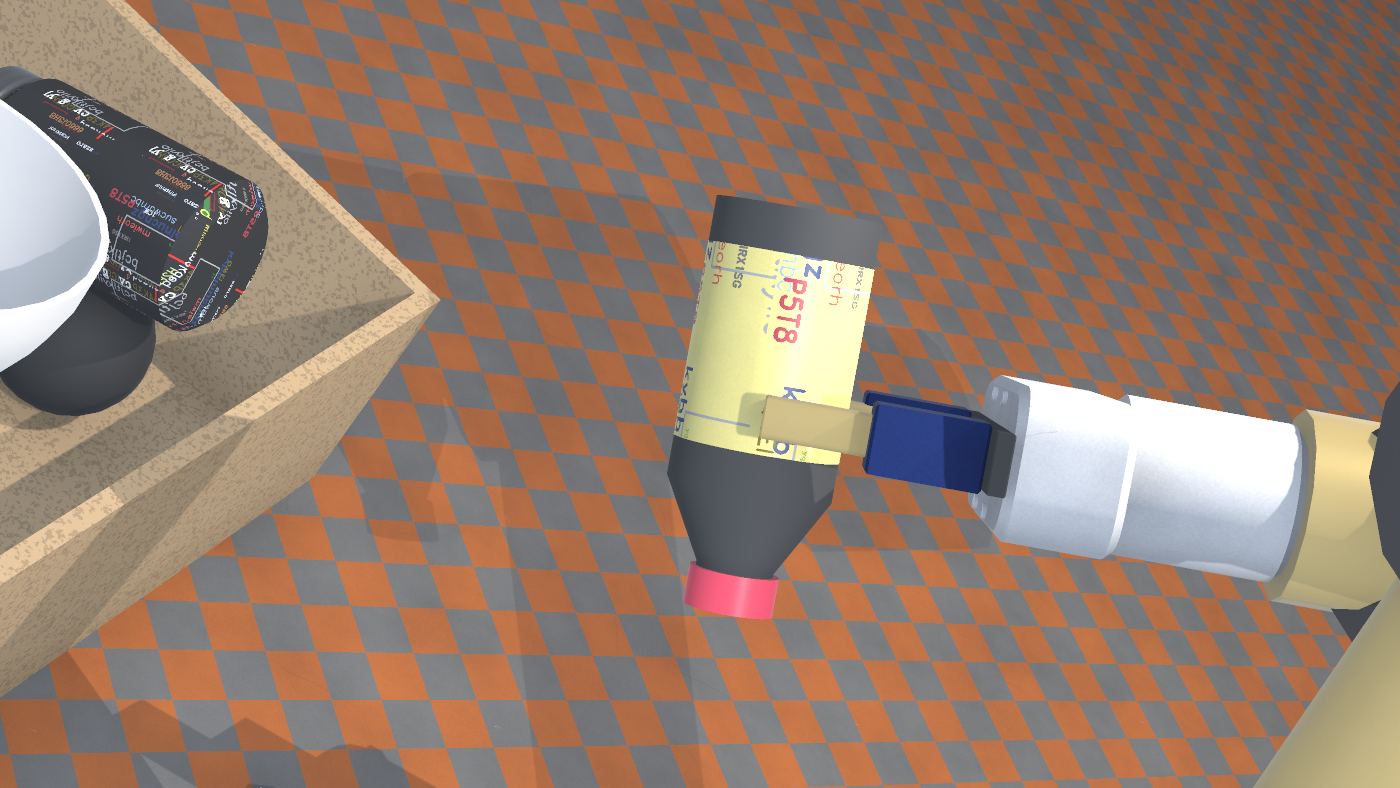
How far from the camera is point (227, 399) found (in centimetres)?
105.0

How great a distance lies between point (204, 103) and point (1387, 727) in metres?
0.592

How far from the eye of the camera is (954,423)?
73.6cm

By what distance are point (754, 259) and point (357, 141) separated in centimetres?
51.6

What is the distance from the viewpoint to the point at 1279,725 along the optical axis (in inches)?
53.16

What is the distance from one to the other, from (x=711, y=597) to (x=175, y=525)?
0.240 metres

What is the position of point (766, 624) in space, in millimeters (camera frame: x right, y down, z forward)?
(32, 112, 1161)

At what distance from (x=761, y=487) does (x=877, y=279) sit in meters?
0.675

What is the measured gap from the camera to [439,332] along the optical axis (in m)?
1.169

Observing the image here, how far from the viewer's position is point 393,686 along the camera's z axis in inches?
39.41

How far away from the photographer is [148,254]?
0.905 m

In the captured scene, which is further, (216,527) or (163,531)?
(216,527)

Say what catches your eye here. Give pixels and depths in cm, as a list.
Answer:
- bottle (746, 353): 76.3 cm

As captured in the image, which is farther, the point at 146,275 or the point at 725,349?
the point at 146,275

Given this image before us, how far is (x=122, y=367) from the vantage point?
0.962 meters

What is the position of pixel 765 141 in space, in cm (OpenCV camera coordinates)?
(4.0, -15.4, 145.9)

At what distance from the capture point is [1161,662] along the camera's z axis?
1327mm
